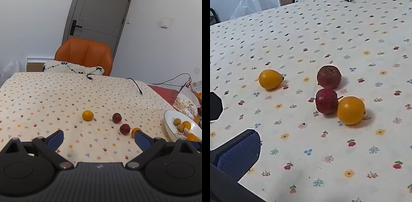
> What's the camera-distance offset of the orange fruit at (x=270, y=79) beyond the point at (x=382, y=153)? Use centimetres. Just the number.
10.9
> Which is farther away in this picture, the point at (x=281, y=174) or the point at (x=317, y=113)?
point at (x=317, y=113)
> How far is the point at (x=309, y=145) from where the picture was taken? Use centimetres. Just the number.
24.4
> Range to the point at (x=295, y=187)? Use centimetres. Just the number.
21.3
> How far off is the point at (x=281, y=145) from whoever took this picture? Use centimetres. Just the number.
25.4
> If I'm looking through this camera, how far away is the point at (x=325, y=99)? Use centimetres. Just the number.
25.7
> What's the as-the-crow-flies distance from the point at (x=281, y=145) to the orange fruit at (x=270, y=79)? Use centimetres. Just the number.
9.7
